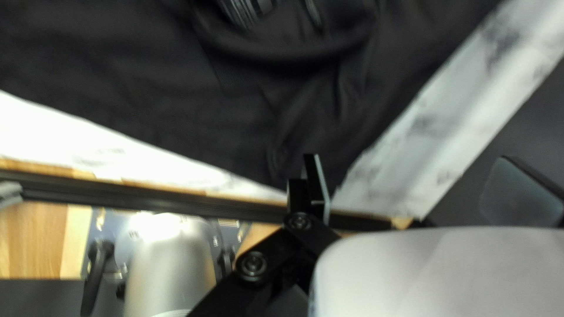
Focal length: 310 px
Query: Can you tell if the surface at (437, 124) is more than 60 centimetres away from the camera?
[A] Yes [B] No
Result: [B] No
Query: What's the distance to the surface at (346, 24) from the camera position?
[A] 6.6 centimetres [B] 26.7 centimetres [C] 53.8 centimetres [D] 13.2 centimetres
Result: [B] 26.7 centimetres
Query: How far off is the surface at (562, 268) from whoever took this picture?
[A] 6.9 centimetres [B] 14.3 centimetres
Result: [A] 6.9 centimetres
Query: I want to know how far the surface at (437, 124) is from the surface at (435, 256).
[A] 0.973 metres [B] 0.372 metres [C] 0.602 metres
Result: [B] 0.372 metres
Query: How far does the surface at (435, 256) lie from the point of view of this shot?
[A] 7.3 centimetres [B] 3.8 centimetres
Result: [A] 7.3 centimetres
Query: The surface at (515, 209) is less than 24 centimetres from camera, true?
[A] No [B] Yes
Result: [B] Yes
